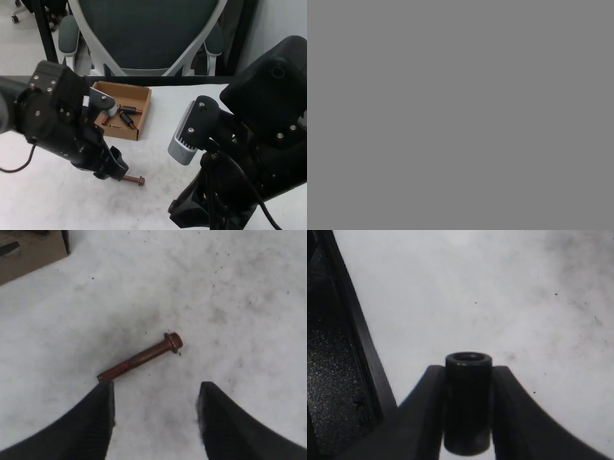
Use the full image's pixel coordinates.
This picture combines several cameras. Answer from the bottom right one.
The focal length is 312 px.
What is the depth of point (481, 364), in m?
0.106
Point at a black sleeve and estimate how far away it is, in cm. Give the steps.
Location: (468, 401)
Edges: (467, 455), (469, 352)
Size in the image = sqrt((469 - 467)**2 + (455 - 352)**2) = 103 px
Physical size ~ 3.5 cm
Distance from the camera = focal length * physical size / size in the image = 312 * 3.5 / 103 = 10.6 cm
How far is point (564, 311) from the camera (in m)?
0.306
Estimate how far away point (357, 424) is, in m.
0.309
